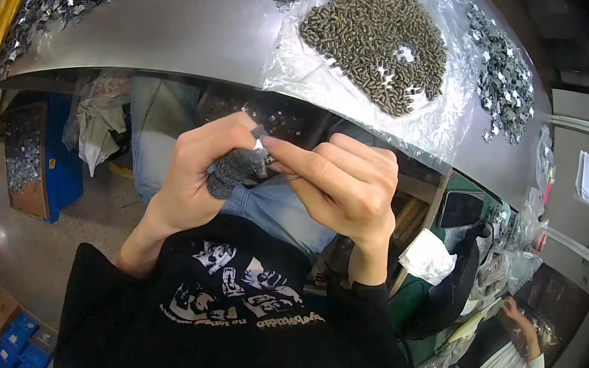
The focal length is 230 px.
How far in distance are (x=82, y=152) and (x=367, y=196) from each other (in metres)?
0.70

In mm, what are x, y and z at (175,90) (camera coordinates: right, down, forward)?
(-237, -195, 387)

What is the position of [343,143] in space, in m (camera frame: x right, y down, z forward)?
(0.040, -0.033, 0.181)

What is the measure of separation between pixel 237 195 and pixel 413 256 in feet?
1.24

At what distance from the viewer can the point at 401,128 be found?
0.976 ft

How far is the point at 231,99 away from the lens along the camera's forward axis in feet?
3.01

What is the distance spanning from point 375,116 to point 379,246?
0.17 metres

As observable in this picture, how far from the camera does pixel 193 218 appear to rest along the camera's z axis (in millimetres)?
182

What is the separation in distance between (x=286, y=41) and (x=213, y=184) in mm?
202

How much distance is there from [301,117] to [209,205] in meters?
0.91

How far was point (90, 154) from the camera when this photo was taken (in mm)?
439

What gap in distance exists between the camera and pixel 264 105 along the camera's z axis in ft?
3.20

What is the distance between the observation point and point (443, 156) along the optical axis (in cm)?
32.7

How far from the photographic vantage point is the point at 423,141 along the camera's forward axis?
0.31 meters

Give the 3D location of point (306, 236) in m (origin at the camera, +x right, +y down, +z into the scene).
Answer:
(0.027, 0.115, 0.487)

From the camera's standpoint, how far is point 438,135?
0.32 metres

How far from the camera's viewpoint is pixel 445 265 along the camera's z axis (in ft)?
1.20
